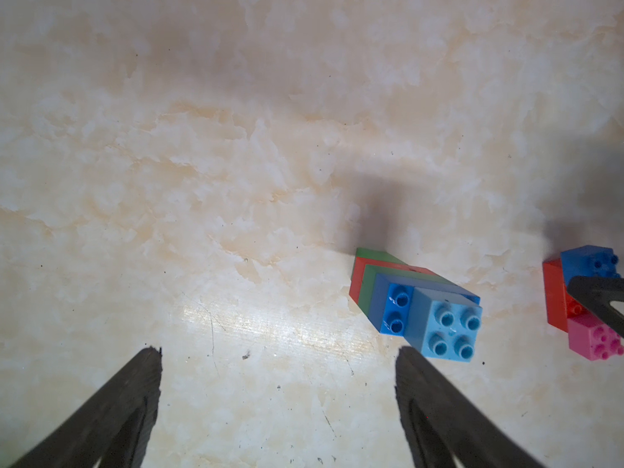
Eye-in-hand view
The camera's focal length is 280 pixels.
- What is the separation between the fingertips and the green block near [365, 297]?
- 129 mm
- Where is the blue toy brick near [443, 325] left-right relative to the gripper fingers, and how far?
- right by 94 mm
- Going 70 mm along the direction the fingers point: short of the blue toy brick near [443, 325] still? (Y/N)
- N
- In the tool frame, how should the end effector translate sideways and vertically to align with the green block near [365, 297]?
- right by 67 mm / down by 58 mm
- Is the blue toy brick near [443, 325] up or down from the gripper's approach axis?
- down
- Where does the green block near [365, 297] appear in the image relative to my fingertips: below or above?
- above
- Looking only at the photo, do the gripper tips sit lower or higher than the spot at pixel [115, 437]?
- higher
